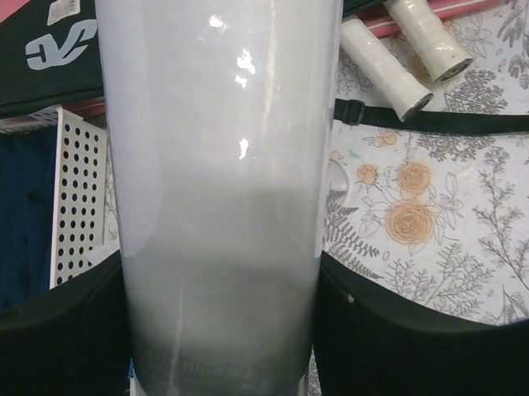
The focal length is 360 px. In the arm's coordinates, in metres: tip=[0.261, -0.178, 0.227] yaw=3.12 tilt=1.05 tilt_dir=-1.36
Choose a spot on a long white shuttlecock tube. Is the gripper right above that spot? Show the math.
Long white shuttlecock tube: at (221, 165)
Where the gripper would land: (224, 246)
Gap right in the image ≈ 0.028 m
Gap up in the image ≈ 0.018 m
Image right, in the arm's axes = (cos(yaw), sin(yaw)) = (cos(3.12), sin(3.12)) = (-1.000, 0.022)
Image up, in the arm's axes = (-sin(yaw), cos(yaw)) = (-0.022, -1.000)
Move = gap right × image right + gap up × image up = 0.028 × (-1.000, 0.022) + 0.018 × (-0.022, -1.000) = (-0.028, -0.017) m
New position = tip + move = (0.261, -0.178) + (-0.028, -0.017) = (0.233, -0.195) m
Distance to move = √((-0.028)² + (-0.017)²) = 0.033 m
Lined up (within 0.02 m)? 0.033 ≥ 0.02, so no
